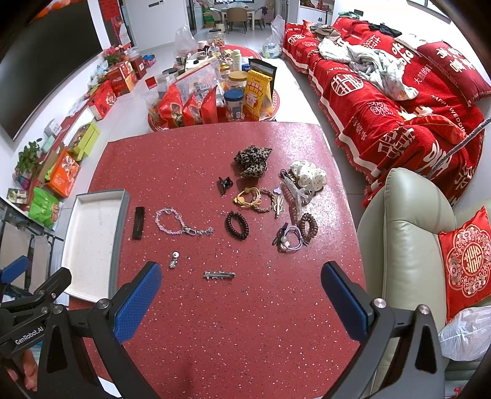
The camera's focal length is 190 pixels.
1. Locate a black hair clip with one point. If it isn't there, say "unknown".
(x=138, y=222)
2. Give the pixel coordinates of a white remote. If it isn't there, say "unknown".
unknown
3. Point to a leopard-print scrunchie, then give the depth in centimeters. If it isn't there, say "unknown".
(x=252, y=161), 43.9 cm
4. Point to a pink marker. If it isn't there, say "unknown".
unknown
